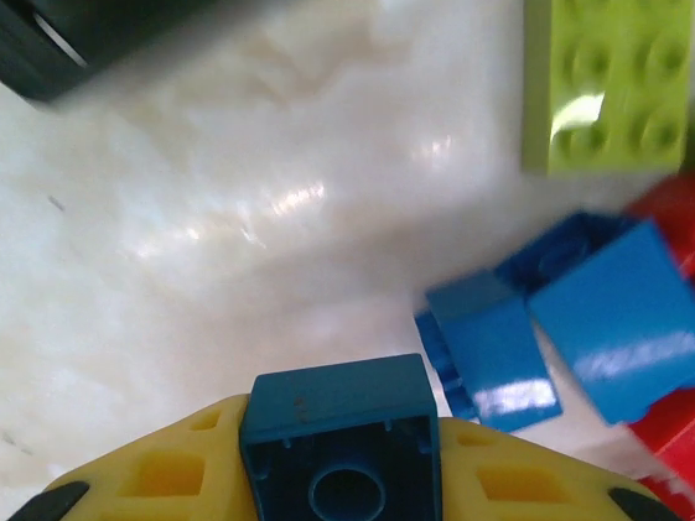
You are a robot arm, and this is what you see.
the spot at 69,20 z-depth (centimeters) = 9.3
viewer distance to the spot at 426,249 (centimeters) = 13.9
closer: the spot at 10,317 or the spot at 543,415 = spot at 543,415
lens-to-spot at 363,317 distance (centimeters) = 14.4
the spot at 426,249 ↔ the spot at 69,20 distance (centimeters) = 9.9
depth to the spot at 249,238 (centimeters) = 13.9
